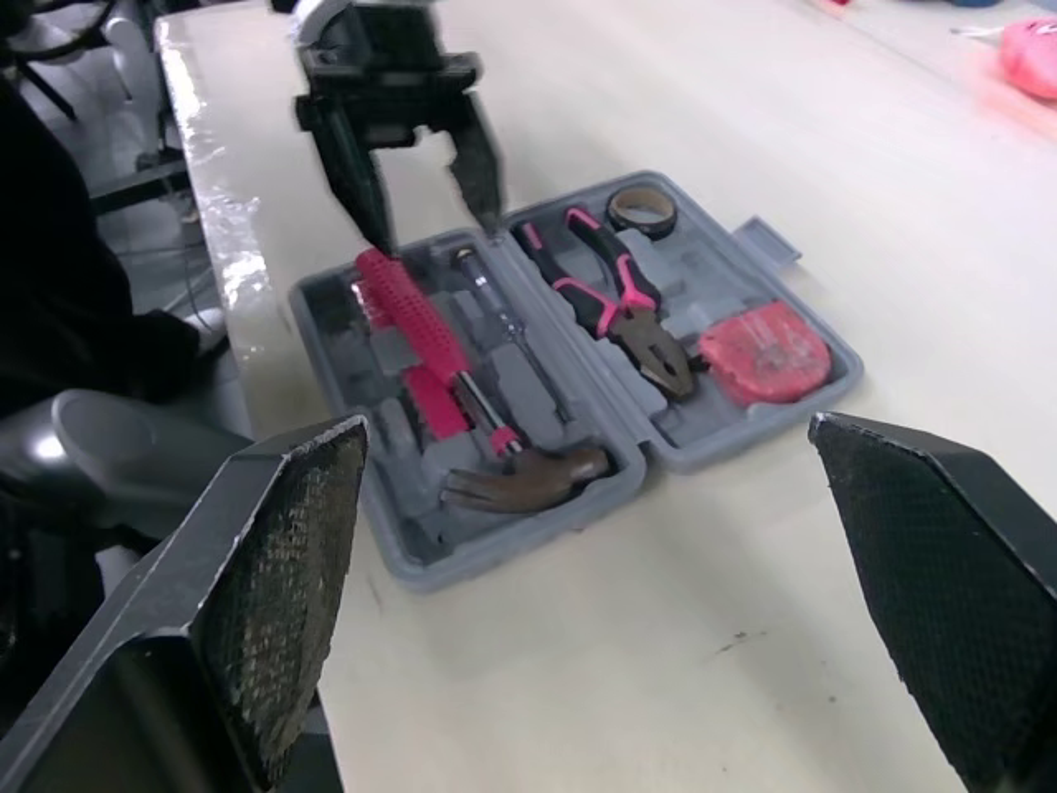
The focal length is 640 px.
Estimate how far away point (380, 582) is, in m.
0.269
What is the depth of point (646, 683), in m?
0.242
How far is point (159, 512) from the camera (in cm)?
42.1
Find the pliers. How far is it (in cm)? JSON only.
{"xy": [620, 314], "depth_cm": 33.6}
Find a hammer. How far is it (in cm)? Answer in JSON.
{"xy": [417, 319], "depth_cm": 33.4}
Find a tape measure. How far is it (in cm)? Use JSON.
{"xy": [762, 352], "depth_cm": 31.1}
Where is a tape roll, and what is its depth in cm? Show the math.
Pixel: (643, 207)
Edges: (608, 201), (676, 219)
Apparent span = √((676 - 608)² + (219 - 201)²) = 70 px
Physical span ≈ 4.3 cm
Depth = focal length · physical span / apparent span = 640 · 4.3 / 70 = 39.3 cm
